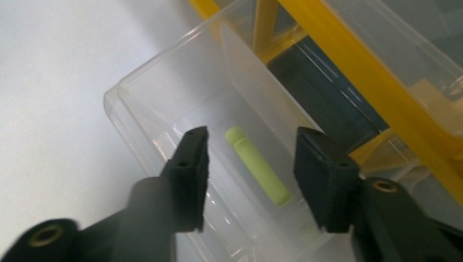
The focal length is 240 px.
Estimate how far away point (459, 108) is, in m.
0.083
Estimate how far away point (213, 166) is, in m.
0.210
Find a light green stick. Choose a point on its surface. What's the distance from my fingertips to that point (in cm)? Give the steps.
Where the fingertips would meet: pixel (249, 144), depth ≈ 11.2 cm
Light green stick: pixel (257, 164), depth ≈ 17.3 cm
Ahead = object depth - fingertip depth = 17.3 - 11.2 = 6.1 cm
Right of the fingertips ≈ 1.0 cm
Down from the fingertips ≈ 1.8 cm
Total distance = √(ahead² + right² + down²) = √(6.1² + 1.0² + 1.8²) = 6.4 cm
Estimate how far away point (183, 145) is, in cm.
9.0
